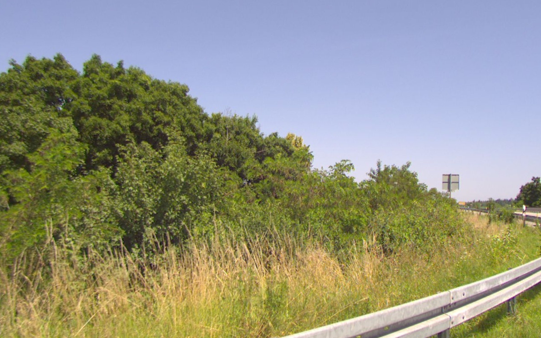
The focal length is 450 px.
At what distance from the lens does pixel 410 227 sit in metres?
10.9

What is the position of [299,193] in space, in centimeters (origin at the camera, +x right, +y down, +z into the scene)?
(65, 53, 1000)

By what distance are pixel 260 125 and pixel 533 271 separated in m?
39.0

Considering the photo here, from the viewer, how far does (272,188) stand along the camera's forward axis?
1183 cm

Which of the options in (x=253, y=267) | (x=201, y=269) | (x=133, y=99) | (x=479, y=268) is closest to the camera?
(x=201, y=269)

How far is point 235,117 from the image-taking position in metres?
44.7

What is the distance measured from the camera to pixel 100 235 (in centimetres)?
673

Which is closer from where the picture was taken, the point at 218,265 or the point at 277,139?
the point at 218,265

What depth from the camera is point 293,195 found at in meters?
9.67

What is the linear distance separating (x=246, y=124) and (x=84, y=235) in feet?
123

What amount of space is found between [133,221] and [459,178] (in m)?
49.1

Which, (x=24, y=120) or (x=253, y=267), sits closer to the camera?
(x=253, y=267)

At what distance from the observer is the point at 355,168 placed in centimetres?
1134

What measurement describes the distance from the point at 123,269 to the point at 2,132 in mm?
15857

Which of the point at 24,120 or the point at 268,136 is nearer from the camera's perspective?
the point at 24,120

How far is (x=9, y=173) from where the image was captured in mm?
8122

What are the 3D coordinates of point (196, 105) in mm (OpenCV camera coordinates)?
(-5574, -4621, 34701)

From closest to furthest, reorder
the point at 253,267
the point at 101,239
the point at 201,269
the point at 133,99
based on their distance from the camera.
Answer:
the point at 101,239
the point at 201,269
the point at 253,267
the point at 133,99

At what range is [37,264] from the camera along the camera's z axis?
661 centimetres

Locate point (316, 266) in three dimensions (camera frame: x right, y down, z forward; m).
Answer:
(0.83, 1.67, 7.91)

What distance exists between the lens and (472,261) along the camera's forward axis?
902cm

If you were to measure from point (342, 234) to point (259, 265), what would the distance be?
2.85 meters

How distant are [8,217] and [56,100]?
30224 millimetres
